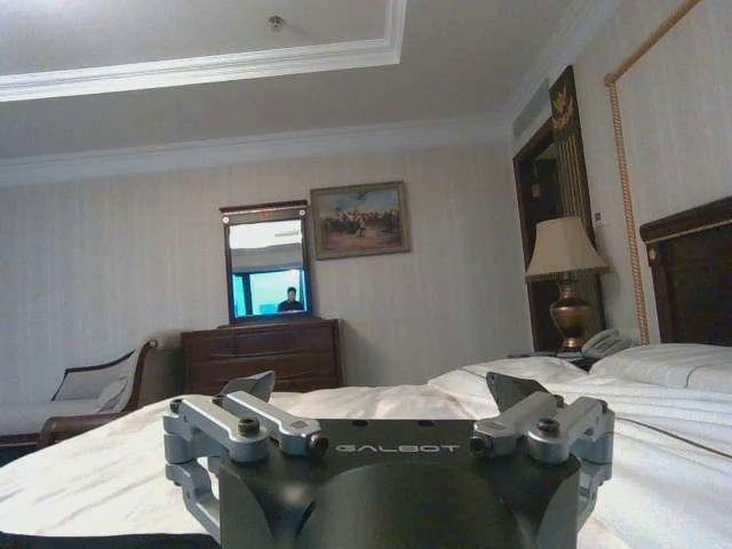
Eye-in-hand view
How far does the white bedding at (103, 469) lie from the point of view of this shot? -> Depth: 93.3 centimetres.
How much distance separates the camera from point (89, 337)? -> The depth is 372.7 centimetres.
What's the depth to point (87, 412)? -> Roughly 301.6 centimetres from the viewpoint.
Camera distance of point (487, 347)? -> It's about 366.6 centimetres away.
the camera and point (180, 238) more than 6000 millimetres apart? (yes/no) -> no
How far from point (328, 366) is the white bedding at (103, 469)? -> My estimate is 229.9 centimetres.
